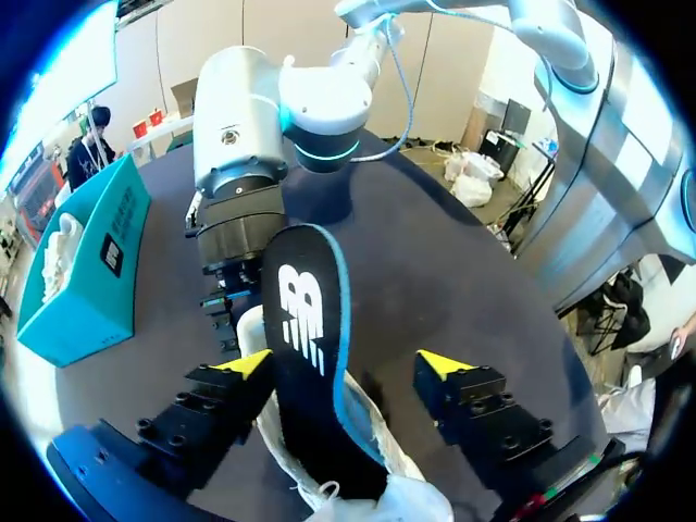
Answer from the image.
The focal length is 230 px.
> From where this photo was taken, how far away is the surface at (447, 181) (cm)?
195.9 cm from the camera.
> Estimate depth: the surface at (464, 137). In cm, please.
It's 224.5 cm away.
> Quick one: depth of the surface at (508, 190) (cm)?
The camera is 204.3 cm from the surface at (508, 190).
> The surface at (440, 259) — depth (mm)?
The surface at (440, 259) sits about 337 mm away.
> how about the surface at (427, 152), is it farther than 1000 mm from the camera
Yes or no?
Yes.
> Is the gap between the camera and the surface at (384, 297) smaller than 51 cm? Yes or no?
Yes.
